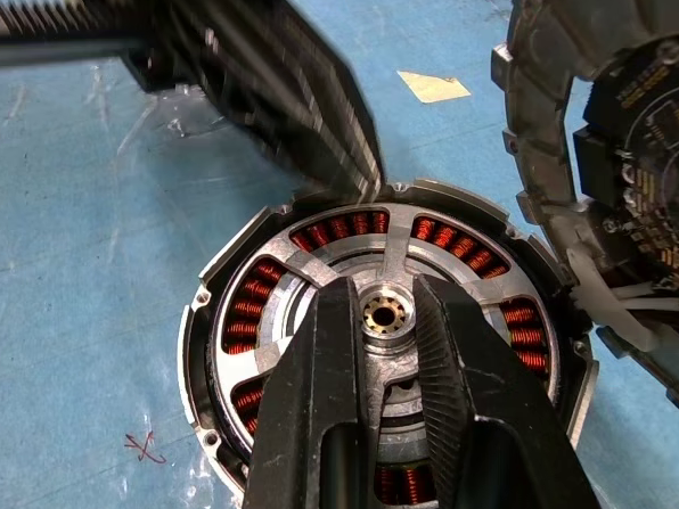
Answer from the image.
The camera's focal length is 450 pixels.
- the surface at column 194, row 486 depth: 110 mm
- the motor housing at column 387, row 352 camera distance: 99 mm
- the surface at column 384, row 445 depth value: 89 mm
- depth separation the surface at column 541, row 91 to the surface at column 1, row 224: 81 mm
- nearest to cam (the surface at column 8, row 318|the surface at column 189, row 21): the surface at column 189, row 21
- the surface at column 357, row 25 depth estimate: 246 mm
